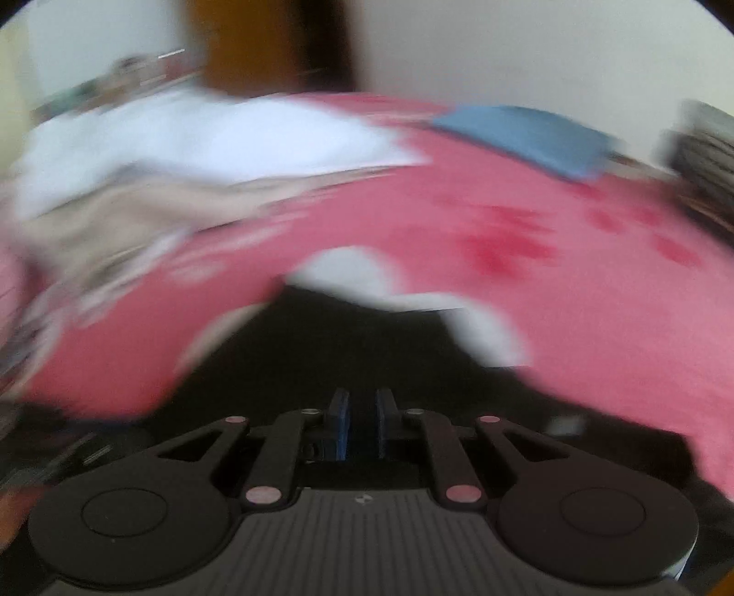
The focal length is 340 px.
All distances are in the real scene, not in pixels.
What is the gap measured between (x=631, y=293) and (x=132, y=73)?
2.18 m

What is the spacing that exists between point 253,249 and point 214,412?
0.18 metres

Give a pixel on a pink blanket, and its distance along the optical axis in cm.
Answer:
(574, 321), 22.8 cm

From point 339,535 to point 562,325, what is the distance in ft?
0.78

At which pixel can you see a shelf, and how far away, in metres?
[124,78], 1.161 metres

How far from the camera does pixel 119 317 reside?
0.945 feet

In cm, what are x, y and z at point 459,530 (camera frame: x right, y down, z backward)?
(1.6, 3.7, -4.7)

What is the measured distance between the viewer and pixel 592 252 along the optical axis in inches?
10.94

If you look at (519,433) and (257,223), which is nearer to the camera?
(519,433)

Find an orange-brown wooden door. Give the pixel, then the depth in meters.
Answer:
[257, 46], 1.570 meters

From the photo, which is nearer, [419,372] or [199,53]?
[419,372]

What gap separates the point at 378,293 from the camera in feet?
0.88

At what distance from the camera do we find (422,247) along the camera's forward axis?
302mm

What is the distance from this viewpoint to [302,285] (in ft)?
0.92

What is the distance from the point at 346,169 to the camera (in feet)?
1.28

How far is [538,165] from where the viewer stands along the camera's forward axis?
0.40 meters

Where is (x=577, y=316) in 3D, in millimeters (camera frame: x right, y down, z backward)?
(166, 5, -230)

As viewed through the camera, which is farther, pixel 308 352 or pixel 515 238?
pixel 515 238

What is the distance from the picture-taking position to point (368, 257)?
29.8 cm

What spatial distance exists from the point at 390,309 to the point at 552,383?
127mm
